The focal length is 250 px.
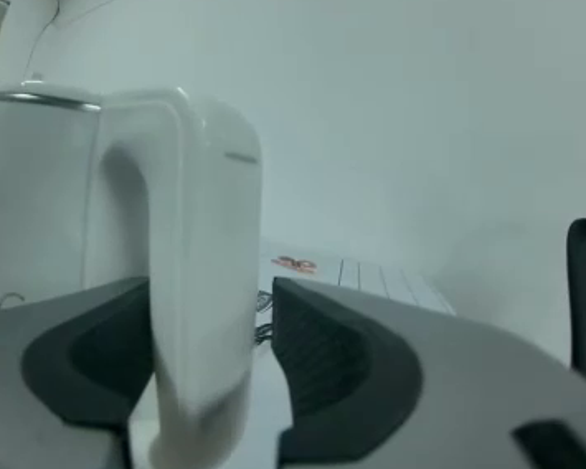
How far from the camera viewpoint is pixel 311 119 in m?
0.783

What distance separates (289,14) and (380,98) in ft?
1.544

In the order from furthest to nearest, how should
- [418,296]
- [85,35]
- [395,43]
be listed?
[85,35]
[395,43]
[418,296]

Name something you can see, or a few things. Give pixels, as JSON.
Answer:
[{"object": "handle", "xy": [195, 265]}]

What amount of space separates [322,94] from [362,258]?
21.35 inches

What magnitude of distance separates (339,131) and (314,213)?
279 mm

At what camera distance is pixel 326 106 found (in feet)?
2.507

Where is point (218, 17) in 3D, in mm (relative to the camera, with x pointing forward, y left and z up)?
(751, 265, 896)

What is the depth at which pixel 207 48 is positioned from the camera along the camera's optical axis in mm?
788

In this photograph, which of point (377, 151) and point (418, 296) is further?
point (377, 151)

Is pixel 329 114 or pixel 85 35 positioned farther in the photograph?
pixel 85 35

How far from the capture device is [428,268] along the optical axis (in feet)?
2.640

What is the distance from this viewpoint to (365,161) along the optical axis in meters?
0.779

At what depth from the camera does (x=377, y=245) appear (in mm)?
822

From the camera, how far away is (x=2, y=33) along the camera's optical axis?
63.1cm

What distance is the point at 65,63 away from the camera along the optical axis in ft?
3.127

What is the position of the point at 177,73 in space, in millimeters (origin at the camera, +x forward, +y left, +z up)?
(832, 473, 677)

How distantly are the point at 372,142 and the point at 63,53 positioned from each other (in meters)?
2.061
